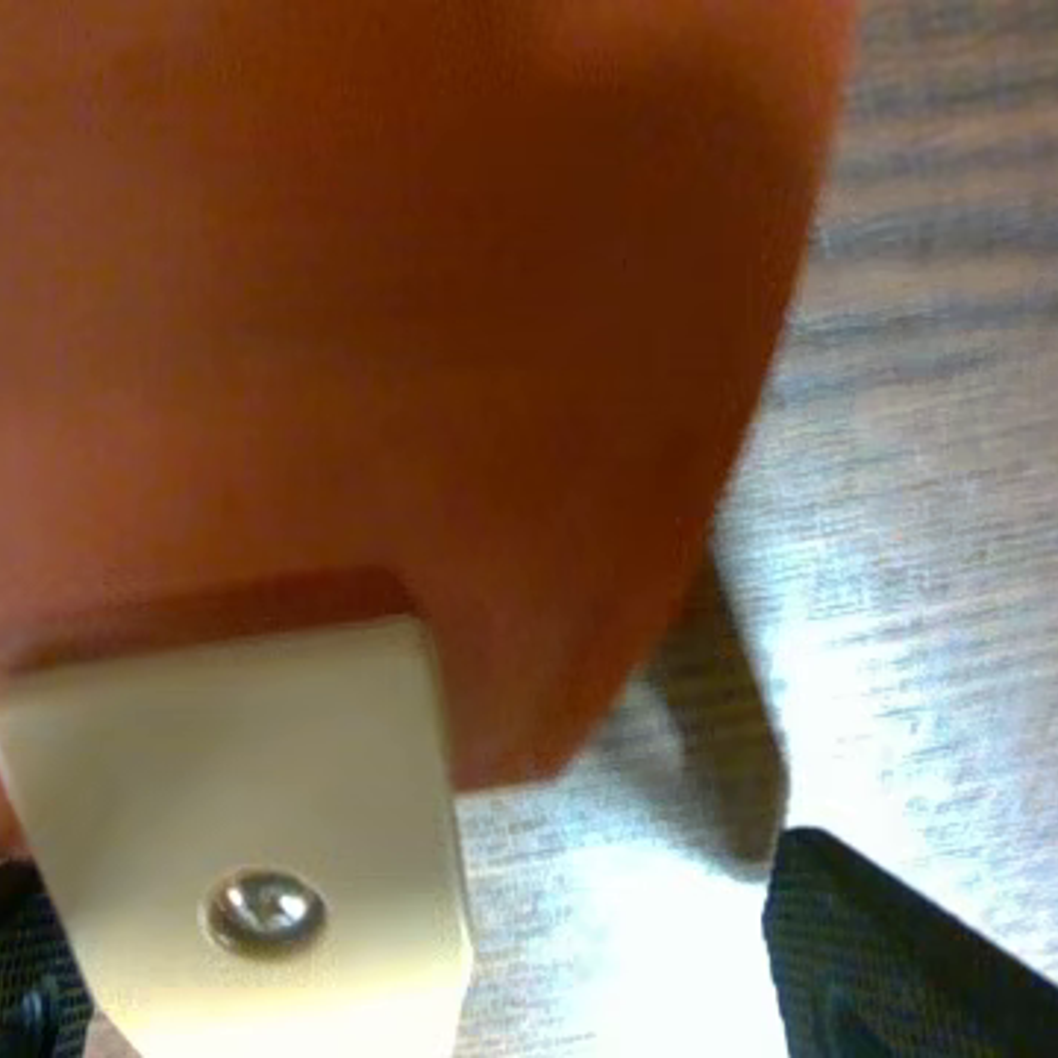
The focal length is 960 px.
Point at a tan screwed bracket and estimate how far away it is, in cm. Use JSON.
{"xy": [227, 765], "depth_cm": 7.2}
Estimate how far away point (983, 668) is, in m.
0.09
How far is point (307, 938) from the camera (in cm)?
8.0
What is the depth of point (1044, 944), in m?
0.10
